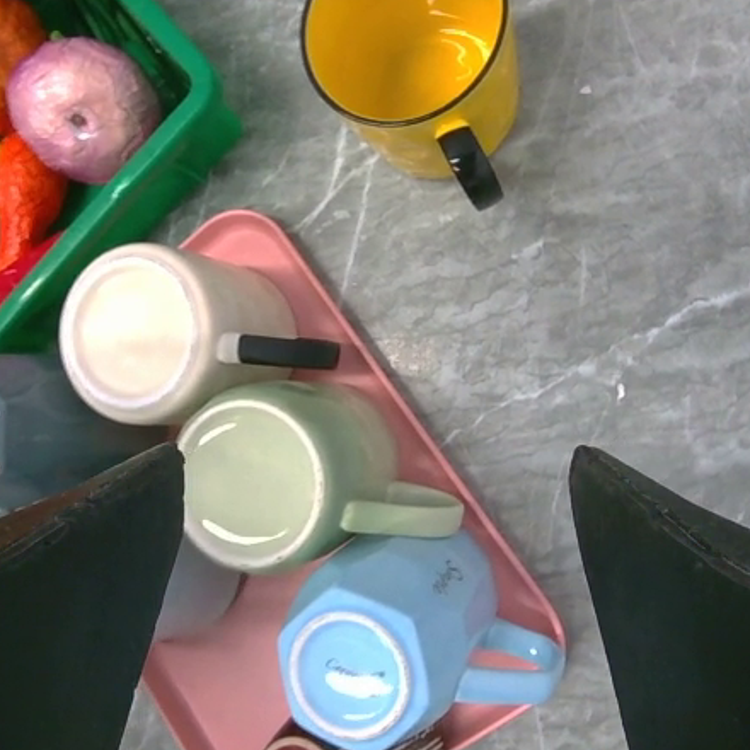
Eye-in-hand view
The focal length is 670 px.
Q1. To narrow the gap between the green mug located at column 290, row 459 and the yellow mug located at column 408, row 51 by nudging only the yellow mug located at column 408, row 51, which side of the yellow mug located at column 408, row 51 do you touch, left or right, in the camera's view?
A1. right

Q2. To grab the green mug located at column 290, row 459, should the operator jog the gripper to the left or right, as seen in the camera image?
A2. left

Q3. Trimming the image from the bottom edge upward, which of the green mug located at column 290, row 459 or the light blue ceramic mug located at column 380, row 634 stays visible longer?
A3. the green mug

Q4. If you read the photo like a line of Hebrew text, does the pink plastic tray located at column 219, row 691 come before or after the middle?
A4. after

